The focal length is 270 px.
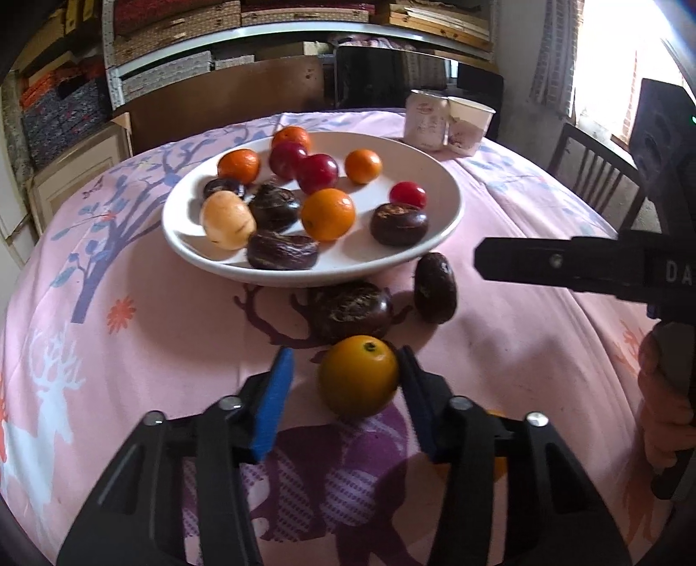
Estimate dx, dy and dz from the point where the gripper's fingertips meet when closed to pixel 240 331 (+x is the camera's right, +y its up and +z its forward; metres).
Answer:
(-0.060, 0.009, 0.017)

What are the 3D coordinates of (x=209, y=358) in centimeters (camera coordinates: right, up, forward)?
(-7.6, -4.1, 13.5)

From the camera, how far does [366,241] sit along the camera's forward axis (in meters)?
0.19

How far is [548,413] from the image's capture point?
110 mm

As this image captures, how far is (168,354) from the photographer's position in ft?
0.44

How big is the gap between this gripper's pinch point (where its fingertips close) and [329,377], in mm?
27

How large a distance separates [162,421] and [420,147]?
16.25 inches

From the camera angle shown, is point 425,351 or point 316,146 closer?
point 425,351

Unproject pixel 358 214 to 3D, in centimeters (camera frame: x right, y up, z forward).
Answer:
(1.2, 5.8, 21.1)

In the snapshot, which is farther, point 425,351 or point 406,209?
point 406,209

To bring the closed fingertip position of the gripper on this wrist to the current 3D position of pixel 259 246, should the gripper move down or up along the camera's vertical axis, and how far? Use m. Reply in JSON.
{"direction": "up", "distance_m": 0.057}

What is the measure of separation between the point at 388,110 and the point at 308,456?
2.214 ft

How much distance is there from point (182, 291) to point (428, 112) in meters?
0.36

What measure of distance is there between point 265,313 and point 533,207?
0.31 meters

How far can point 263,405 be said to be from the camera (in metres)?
0.08

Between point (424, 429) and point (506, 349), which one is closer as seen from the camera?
point (424, 429)

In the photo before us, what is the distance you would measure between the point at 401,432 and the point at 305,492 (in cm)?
5.4

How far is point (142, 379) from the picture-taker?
4.72 inches

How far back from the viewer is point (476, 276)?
7.19 inches

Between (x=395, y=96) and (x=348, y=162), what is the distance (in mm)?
2332

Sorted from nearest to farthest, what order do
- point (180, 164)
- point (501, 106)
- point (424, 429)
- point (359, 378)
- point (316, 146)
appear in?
point (424, 429) → point (359, 378) → point (316, 146) → point (180, 164) → point (501, 106)

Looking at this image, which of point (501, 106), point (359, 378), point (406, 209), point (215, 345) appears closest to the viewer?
point (359, 378)

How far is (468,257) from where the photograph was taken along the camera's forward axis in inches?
7.71

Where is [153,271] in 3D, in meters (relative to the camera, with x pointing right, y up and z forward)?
(-0.153, 0.012, 0.176)

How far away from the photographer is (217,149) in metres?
0.35

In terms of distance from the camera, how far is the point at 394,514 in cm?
8.5

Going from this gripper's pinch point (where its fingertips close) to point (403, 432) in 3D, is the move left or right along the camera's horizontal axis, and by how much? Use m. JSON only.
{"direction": "right", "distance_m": 0.029}
